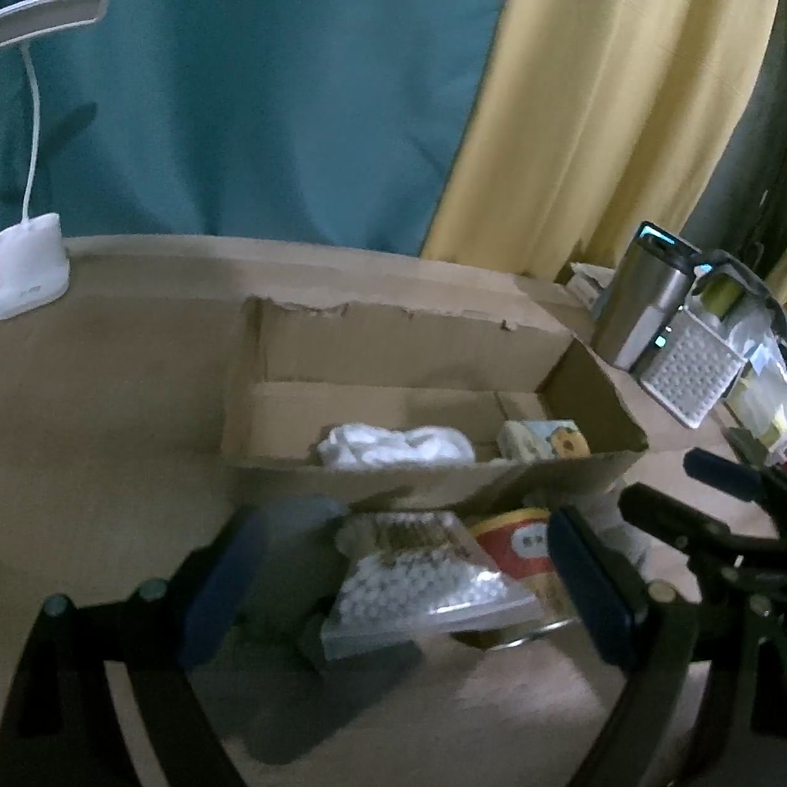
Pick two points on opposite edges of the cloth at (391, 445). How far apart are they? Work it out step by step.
Physical size ~ 9.2 cm
Edge pixels: (315, 447), (470, 444)
Size in pixels = sqrt((470 - 315)**2 + (447 - 444)**2) = 155 px
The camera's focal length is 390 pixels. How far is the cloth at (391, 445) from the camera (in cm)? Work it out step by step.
Distance from the camera = focal length * physical size / size in pixels = 390 * 9.2 / 155 = 23.1 cm
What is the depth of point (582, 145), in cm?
38.9
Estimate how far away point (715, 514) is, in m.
0.289
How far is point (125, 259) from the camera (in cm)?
34.7
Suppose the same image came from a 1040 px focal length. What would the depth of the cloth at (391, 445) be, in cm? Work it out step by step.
Distance from the camera = focal length * physical size / size in pixels = 1040 * 9.2 / 155 = 61.7 cm
